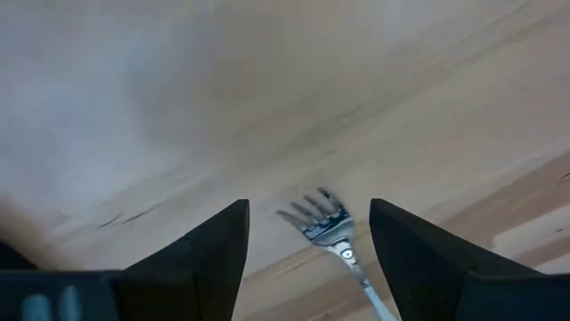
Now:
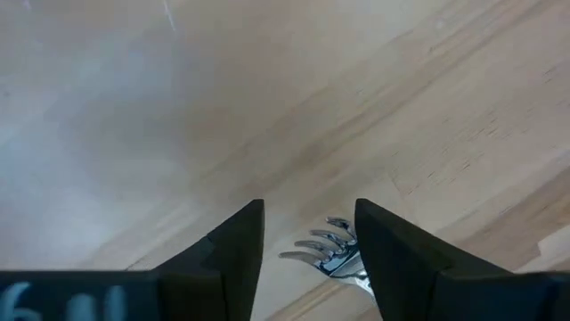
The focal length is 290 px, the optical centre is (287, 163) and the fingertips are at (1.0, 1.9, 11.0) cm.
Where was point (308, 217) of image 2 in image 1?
[302, 186]
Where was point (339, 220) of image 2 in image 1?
[325, 191]
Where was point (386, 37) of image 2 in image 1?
[394, 41]
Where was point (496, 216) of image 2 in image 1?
[461, 209]
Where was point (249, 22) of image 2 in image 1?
[275, 19]
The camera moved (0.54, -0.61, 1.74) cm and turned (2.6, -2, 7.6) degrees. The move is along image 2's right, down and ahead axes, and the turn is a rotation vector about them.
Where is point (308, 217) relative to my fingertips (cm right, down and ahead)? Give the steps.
Same point in image 1: (302, 186)
Lens distortion: small
With the camera's turn undone = (302, 186) rotated by (-2.6, 2, -7.6) degrees = (316, 196)
Parallax in y = 196 - 217 = -21 px
Pixels from centre = 196 - 163 = 33 px
Depth = (focal length × move down - pixels from centre × move ahead) / parallax = (290 × (-0.61) - 33 × 1.74) / (-21) = (-176.9 - 57.42) / (-21) = -234.32 / (-21) = 11.2 cm
Right of the camera = (x - centre x) × depth / focal length = (308 - 287) × 11.2 / 290 = 0.8 cm
Down from the camera = (y - centre y) × depth / focal length = (217 - 163) × 11.2 / 290 = 2.1 cm
Offset = (right, down, depth) - fingertips = (0.8, 2.1, 11.2) - (1.0, 1.9, 11.0) = (-0.2, 0.2, 0.2) cm
Between the fingers? yes
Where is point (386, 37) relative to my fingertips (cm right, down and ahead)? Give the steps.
Same point in image 1: (394, 41)
Lens distortion: small
With the camera's turn undone = (394, 41) rotated by (-2.6, 2, -7.6) degrees = (387, 41)
Parallax in y = 41 - 37 = 4 px, too small to triangulate
Depth ≈ 9.8 cm
Right of the camera = (x - centre x) × depth / focal length = (386 - 287) × 9.8 / 290 = 3.3 cm
Down from the camera = (y - centre y) × depth / focal length = (37 - 163) × 9.8 / 290 = -4.3 cm
Offset = (right, down, depth) - fingertips = (3.3, -4.3, 9.8) - (1.0, 1.9, 11.0) = (2.3, -6.2, -1.2) cm
Between the fingers? no
